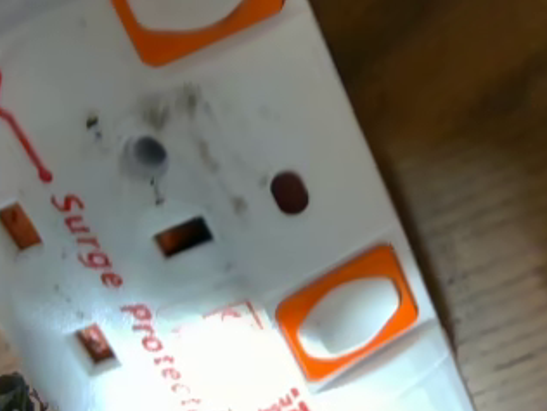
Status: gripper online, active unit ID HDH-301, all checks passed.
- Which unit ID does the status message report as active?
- The active unit ID is HDH-301.
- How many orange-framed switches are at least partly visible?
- Two.
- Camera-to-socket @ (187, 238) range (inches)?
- 3.3 inches
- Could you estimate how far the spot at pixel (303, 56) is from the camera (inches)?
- 3.1 inches
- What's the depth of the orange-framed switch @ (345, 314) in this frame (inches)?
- 3.4 inches
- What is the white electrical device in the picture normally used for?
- It is used to supply power from one outlet to several plugged-in devices.
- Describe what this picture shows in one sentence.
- A close-up of a smudged white power strip with red lettering and orange-framed white switches, lying on a brown wood-grain surface.
